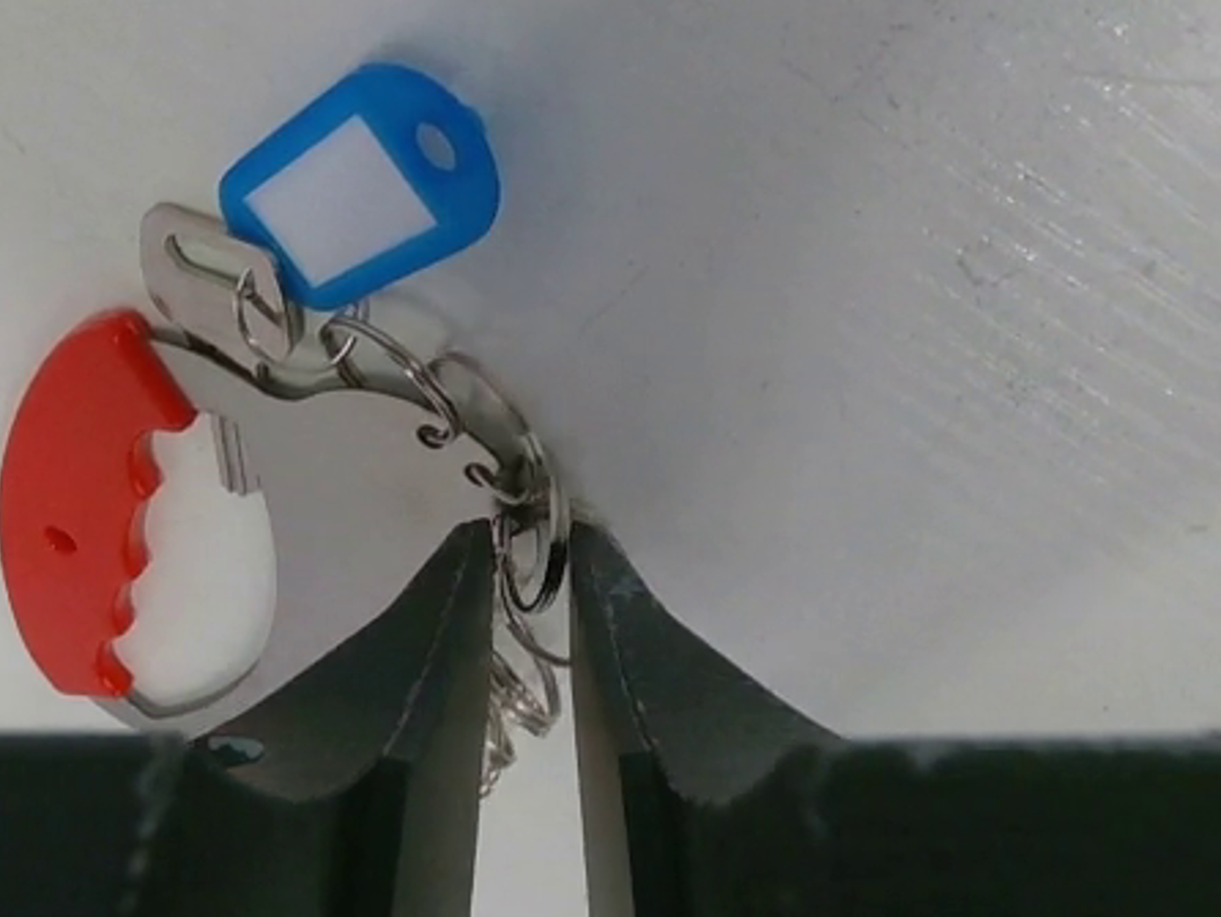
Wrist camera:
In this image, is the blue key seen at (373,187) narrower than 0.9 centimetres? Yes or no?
No.
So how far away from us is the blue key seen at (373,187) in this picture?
Around 0.117 metres.
